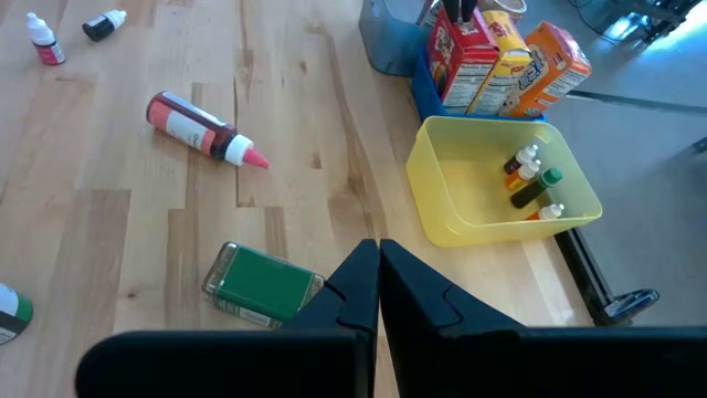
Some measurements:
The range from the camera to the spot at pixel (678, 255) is 1.419 metres.
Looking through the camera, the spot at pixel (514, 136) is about 0.422 metres away.
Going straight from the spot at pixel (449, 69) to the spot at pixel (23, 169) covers 0.402 metres.
